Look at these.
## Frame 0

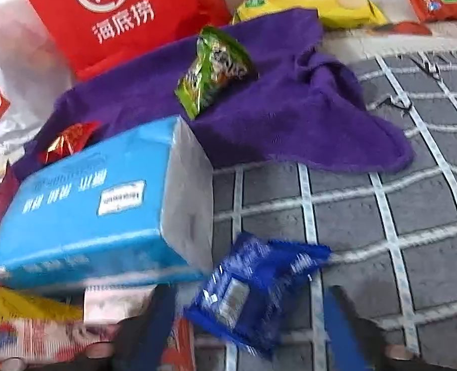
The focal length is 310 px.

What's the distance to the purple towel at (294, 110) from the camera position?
The camera sees the purple towel at (294, 110) at a depth of 17.7 centimeters.
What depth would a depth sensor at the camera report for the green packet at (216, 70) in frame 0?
The green packet at (216, 70) in frame 0 is at a depth of 25.6 centimeters.
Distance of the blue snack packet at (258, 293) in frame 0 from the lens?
The camera is separated from the blue snack packet at (258, 293) in frame 0 by 13.2 centimeters.
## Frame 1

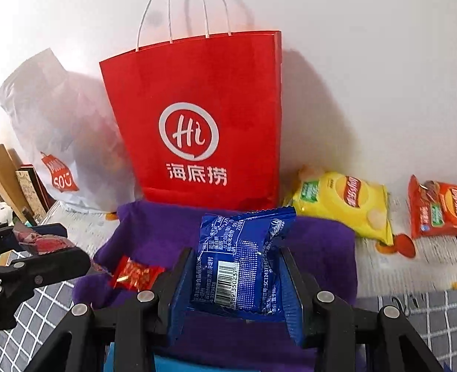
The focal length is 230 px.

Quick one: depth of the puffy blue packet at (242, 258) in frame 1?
The distance between the lens and the puffy blue packet at (242, 258) in frame 1 is 10.4 centimeters.
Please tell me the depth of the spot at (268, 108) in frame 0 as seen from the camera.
The photo places the spot at (268, 108) in frame 0 at a depth of 18.4 centimeters.
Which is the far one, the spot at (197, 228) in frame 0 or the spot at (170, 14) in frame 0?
As for the spot at (197, 228) in frame 0 and the spot at (170, 14) in frame 0, the farther away is the spot at (170, 14) in frame 0.
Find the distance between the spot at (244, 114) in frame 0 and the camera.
Seen from the camera, the spot at (244, 114) in frame 0 lies at a depth of 18.9 centimeters.
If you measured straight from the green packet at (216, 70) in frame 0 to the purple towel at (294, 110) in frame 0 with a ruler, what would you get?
A straight line from the green packet at (216, 70) in frame 0 to the purple towel at (294, 110) in frame 0 would be 10.8 centimeters long.
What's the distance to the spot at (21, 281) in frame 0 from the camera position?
The depth of the spot at (21, 281) in frame 0 is 16.8 centimeters.
